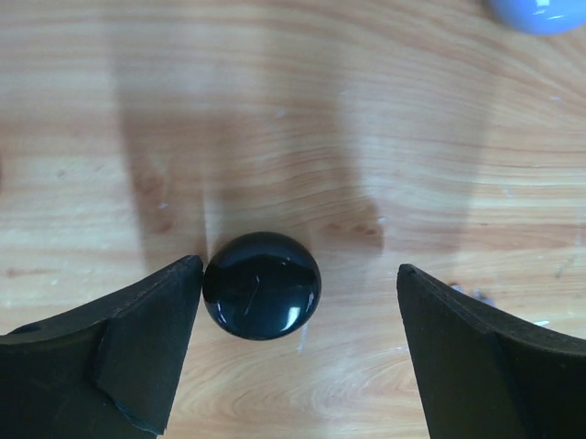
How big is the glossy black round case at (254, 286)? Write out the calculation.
Real size: about 4.9 cm
Edges: (202, 286), (320, 286)
Size in the image = 320 - 202 = 118 px
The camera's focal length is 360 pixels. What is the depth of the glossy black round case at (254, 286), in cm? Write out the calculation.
Distance from the camera = focal length * real size / size in the image = 360 * 4.9 / 118 = 14.9 cm
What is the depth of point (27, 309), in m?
0.156
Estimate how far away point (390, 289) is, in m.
0.174
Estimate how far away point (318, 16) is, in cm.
12.3
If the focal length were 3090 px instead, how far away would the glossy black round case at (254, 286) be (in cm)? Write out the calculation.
Distance from the camera = focal length * real size / size in the image = 3090 * 4.9 / 118 = 128.3 cm
